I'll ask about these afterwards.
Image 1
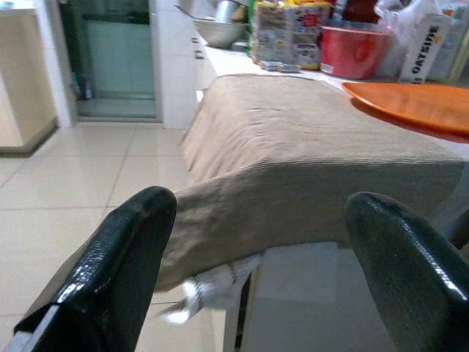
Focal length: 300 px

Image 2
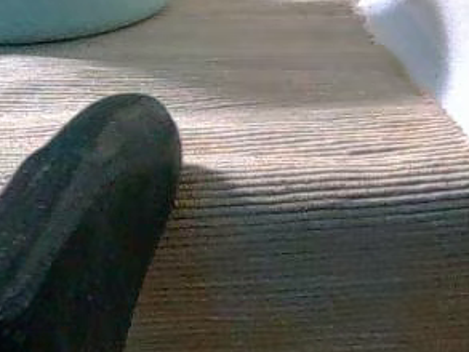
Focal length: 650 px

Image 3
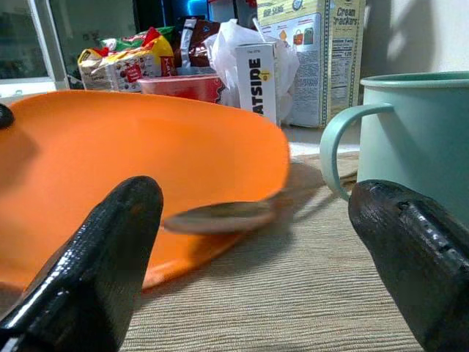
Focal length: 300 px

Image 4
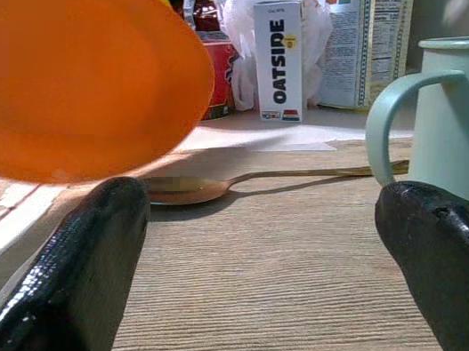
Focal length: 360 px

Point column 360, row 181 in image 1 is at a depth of 0.241 m.
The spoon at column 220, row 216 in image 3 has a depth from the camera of 0.154 m.
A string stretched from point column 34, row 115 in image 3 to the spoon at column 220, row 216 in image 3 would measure 0.192 m.
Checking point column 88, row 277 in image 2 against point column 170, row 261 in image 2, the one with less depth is point column 88, row 277 in image 2.
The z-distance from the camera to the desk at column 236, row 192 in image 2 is 0.099 m.
